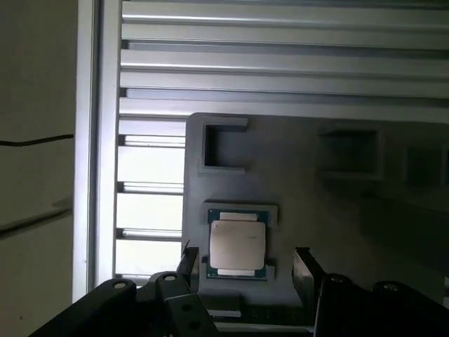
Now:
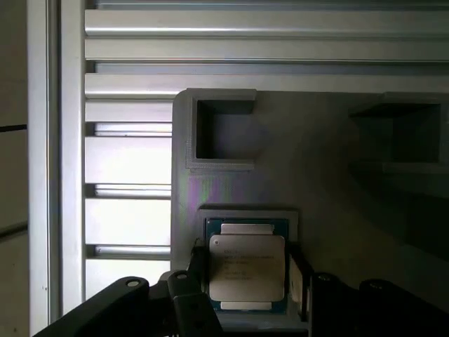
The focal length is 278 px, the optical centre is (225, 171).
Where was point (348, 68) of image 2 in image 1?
[319, 98]
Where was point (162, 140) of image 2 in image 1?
[177, 150]
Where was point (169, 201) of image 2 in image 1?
[182, 197]
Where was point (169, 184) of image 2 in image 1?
[182, 183]
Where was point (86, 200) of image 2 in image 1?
[118, 194]
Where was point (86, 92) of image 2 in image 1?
[120, 112]
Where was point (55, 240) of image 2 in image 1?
[92, 225]
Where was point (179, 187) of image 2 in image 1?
[190, 186]
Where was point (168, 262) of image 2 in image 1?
[180, 243]
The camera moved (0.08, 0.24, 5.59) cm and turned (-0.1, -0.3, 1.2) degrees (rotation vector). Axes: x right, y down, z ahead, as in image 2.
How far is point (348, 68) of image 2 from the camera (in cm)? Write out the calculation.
Match in image 1: (319, 98)
Lens distortion: small
Without the rotation = (319, 98) rotated by (0.1, 0.3, -1.2) degrees = (319, 95)
Parallax in x = 319 - 348 = -29 px
Pixels from centre = 319 - 225 = 94 px
Depth = (focal length × move right - pixels from centre × move ahead) / parallax = (278 × 0.08 - 94 × 5.59) / (-29) = (22.24 - 525.46) / (-29) = -503.22 / (-29) = 17.4 cm
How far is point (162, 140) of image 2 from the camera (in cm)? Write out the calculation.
Match in image 1: (177, 150)
Lens distortion: small
Without the rotation = (177, 150) rotated by (0.1, 0.3, -1.2) degrees = (178, 151)
Parallax in x = 178 - 162 = 16 px
Pixels from centre = 178 - 225 = -47 px
Depth = (focal length × move right - pixels from centre × move ahead) / parallax = (278 × 0.08 - (-47) × 5.59) / 16 = (22.24 - (-262.73)) / 16 = 284.97 / 16 = 17.8 cm
